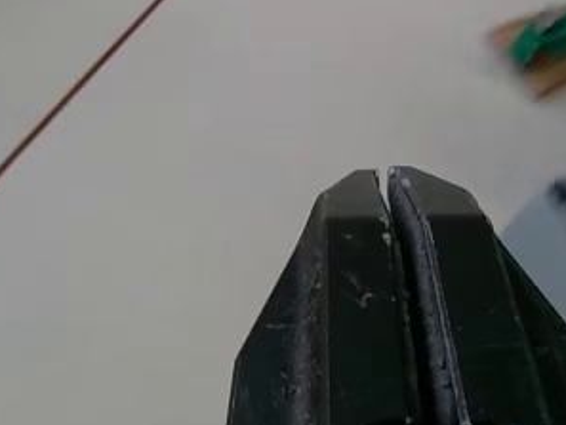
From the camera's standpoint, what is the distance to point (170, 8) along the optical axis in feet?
0.785

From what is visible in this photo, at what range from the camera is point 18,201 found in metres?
0.202

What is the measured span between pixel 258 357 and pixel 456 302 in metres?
0.018

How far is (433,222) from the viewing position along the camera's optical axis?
7.5 cm

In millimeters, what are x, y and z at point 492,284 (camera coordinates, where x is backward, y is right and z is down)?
(-69, 19, 7)

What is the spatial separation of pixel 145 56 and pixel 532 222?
0.126m

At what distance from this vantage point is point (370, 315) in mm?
67

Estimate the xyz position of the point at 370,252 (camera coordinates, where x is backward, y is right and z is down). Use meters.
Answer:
(-0.073, 0.008, 0.004)

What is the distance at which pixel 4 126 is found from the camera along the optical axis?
210mm

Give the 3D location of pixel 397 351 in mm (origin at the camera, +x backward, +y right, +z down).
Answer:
(-65, 10, 12)

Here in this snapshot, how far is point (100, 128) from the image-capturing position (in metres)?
0.216

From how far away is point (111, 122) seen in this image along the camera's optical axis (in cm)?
21.7

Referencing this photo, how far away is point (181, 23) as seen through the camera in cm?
23.8

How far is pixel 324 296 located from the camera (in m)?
0.069
